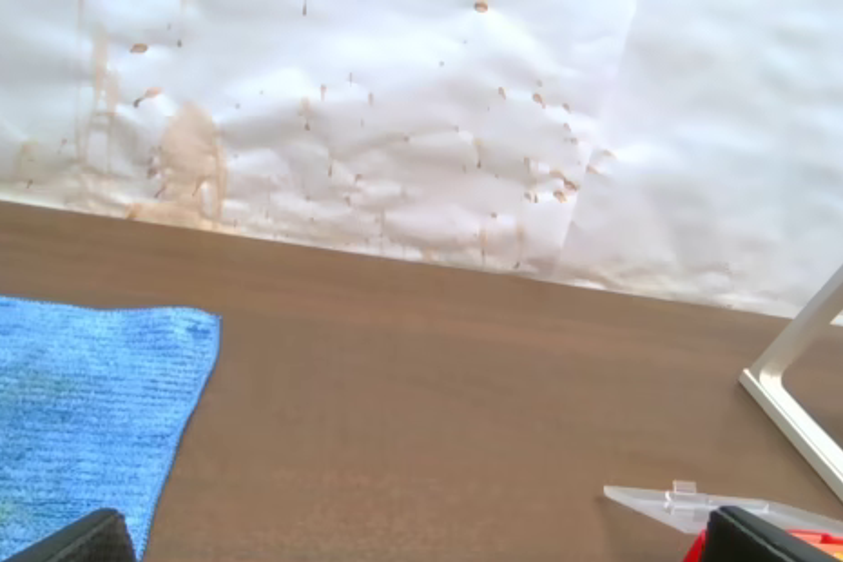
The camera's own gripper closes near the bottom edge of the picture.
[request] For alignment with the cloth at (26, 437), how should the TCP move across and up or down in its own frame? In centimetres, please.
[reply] 21cm left; 12cm down.
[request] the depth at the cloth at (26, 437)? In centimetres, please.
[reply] Approximately 31cm.
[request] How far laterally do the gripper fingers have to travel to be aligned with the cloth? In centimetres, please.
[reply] 21cm left.
